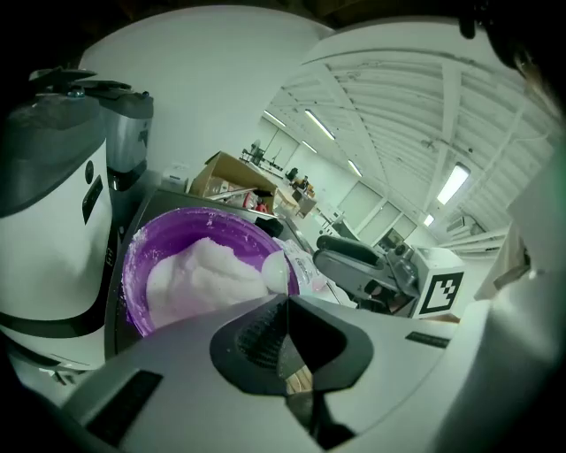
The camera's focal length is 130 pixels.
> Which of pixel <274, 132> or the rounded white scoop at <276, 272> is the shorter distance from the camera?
the rounded white scoop at <276, 272>
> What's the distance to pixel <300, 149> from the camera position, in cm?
about 502.1 cm
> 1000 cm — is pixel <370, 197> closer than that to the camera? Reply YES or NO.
YES
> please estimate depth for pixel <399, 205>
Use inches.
about 162.9 in
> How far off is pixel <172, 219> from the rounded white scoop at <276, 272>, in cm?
about 12.4 cm
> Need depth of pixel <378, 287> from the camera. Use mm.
about 127 mm
